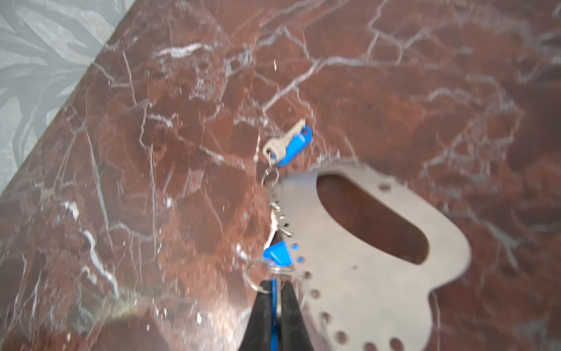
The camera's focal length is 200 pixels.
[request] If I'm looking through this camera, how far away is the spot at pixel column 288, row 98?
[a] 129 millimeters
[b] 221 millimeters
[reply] [b]
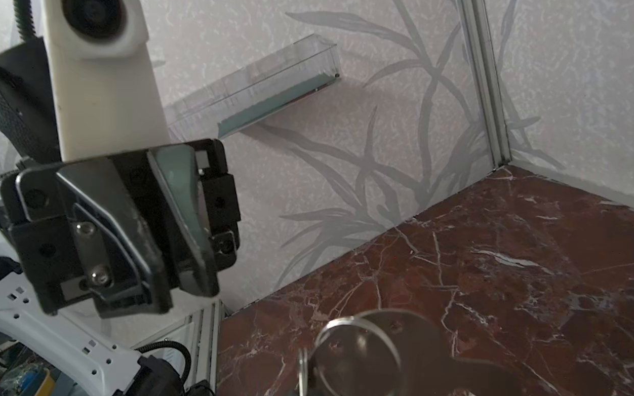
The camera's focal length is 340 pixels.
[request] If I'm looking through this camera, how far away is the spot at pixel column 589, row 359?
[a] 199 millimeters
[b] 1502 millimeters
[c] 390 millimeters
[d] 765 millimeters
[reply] [c]
